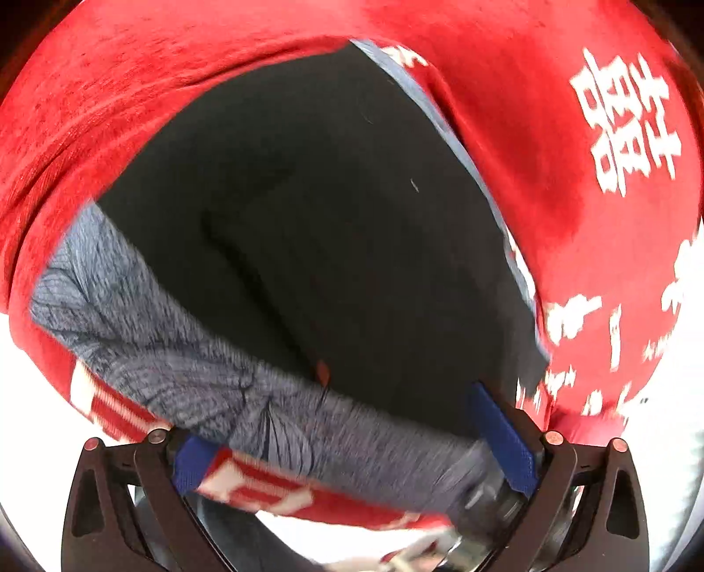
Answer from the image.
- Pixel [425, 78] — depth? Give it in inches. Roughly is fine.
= 10
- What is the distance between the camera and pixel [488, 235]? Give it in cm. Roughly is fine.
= 29
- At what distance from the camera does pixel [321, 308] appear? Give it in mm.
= 142
